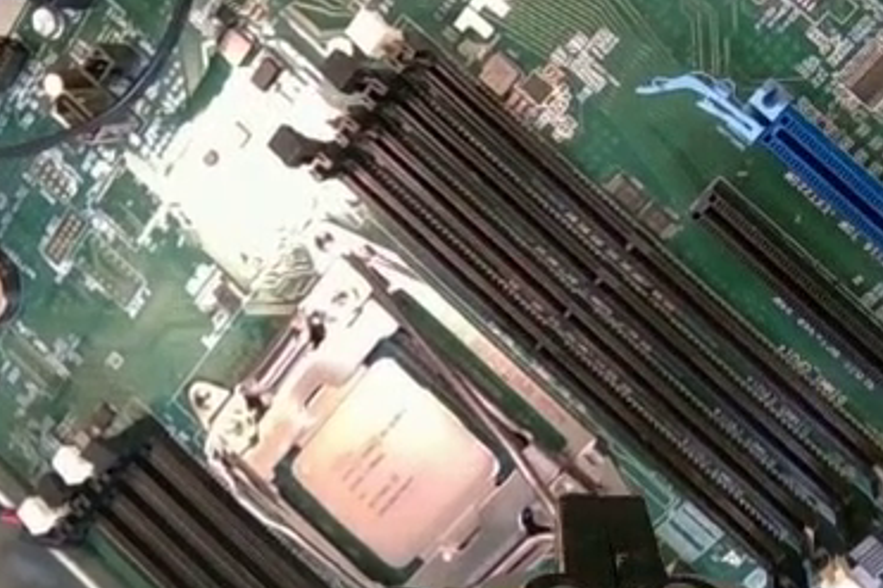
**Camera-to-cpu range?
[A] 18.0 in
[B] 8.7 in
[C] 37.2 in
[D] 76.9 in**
B

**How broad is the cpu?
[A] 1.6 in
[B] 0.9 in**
A

